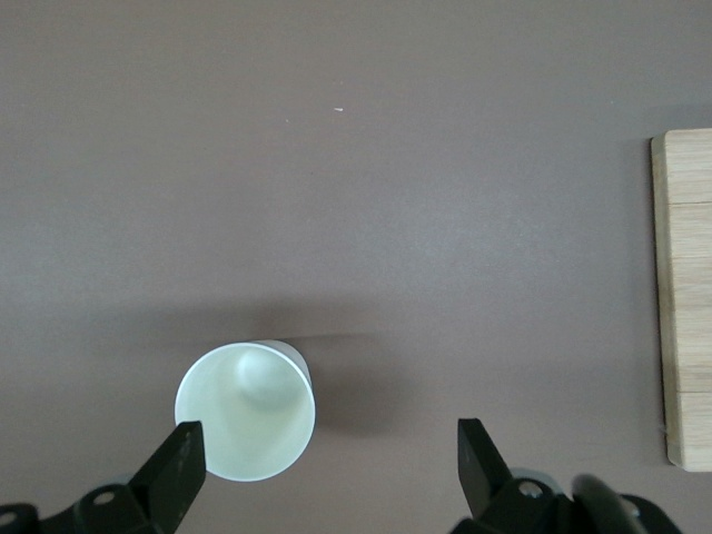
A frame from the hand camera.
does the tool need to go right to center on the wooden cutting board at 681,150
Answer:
yes
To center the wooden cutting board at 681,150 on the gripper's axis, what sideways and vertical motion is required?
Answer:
Shift 23.7 centimetres right and 12.6 centimetres up.
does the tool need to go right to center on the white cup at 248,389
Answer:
no
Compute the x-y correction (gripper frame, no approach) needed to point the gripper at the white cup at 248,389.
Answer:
Go 6.8 centimetres left and 4.5 centimetres down.
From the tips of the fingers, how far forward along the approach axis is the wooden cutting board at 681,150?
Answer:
Close to 14.7 centimetres.
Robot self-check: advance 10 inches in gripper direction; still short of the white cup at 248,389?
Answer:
no
